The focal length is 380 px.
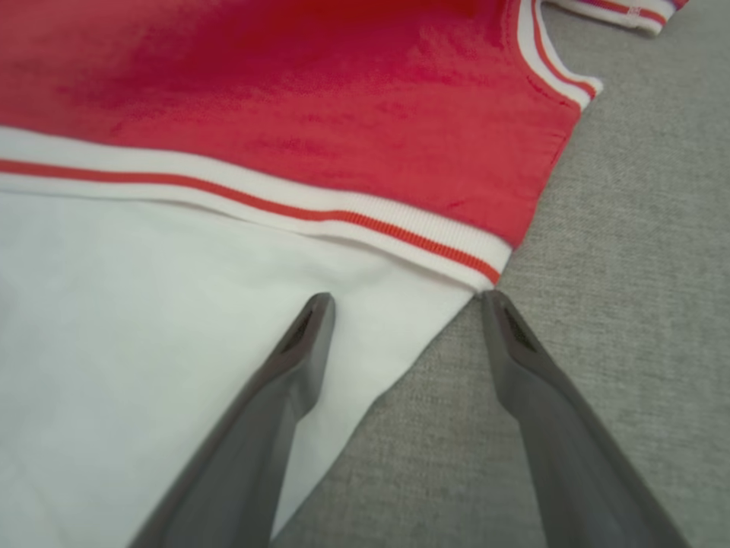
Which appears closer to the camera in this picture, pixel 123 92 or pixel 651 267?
pixel 651 267

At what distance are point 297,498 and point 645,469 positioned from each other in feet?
0.26

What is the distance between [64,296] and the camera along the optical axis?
10.3 cm

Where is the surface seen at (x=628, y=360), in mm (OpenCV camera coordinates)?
(68, 23, 92)

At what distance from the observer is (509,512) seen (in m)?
0.08

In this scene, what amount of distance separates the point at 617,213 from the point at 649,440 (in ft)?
0.22

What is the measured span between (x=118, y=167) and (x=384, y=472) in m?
0.12

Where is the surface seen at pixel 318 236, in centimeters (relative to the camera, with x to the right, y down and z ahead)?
(-1.3, -1.1, 10.9)

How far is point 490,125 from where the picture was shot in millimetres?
123

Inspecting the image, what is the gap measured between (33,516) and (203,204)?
83 mm

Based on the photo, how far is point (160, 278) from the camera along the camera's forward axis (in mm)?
104

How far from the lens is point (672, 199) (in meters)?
0.12

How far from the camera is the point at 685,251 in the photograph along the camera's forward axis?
0.348 feet

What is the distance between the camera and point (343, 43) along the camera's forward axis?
0.14 meters

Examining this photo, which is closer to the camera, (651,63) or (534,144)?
(534,144)

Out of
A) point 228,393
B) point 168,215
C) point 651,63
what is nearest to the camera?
point 228,393

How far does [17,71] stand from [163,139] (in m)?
0.07

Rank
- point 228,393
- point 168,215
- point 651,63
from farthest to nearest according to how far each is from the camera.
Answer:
point 651,63 → point 168,215 → point 228,393

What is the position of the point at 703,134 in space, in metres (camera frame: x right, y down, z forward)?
(0.129, -0.053, 0.130)

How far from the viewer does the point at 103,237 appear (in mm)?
110

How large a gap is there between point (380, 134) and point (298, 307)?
62 mm

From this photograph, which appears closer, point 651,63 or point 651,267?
point 651,267

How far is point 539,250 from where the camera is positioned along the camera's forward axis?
0.350 ft
